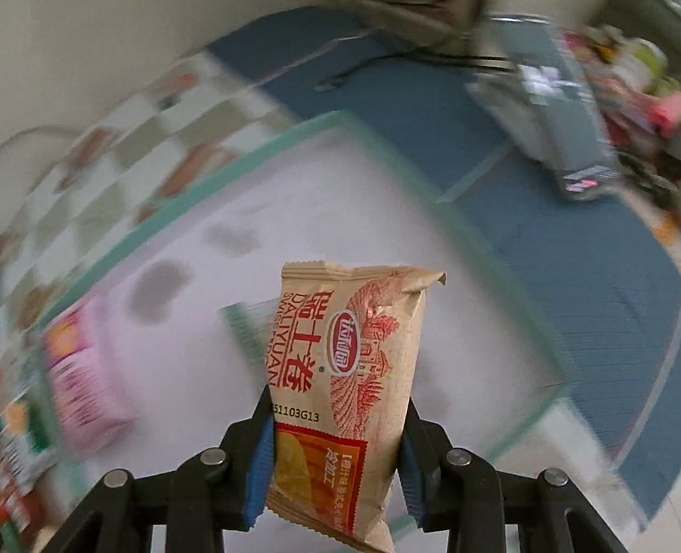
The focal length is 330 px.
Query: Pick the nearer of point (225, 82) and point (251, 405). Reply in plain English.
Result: Comparing point (225, 82) and point (251, 405), the smaller distance from the camera belongs to point (251, 405).
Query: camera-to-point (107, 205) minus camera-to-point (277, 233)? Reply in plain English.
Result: Compared with point (277, 233), point (107, 205) is farther from the lens by 3.4 centimetres.
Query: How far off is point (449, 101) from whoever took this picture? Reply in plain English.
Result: Point (449, 101) sits 26.1 centimetres from the camera.
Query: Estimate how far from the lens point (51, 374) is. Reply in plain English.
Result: The distance between the camera and point (51, 374) comes out to 15.3 centimetres.
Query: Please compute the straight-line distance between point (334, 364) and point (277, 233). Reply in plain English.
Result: The distance from point (334, 364) to point (277, 233) is 13.8 centimetres.
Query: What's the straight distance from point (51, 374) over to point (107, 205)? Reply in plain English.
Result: Going straight from point (51, 374) to point (107, 205) covers 16.4 centimetres.
